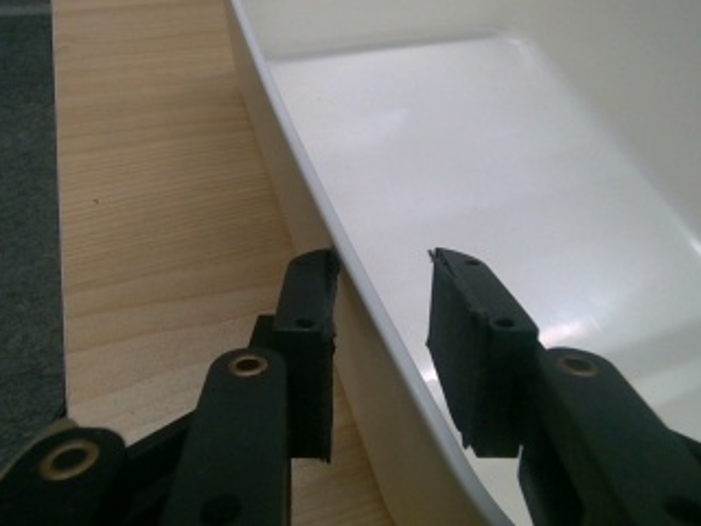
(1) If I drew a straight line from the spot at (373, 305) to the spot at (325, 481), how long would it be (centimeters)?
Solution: 9.1 cm
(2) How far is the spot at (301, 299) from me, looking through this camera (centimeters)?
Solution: 8.3 cm
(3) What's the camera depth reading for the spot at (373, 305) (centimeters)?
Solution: 8.9 cm
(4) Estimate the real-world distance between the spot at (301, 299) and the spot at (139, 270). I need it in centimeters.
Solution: 12.9 cm
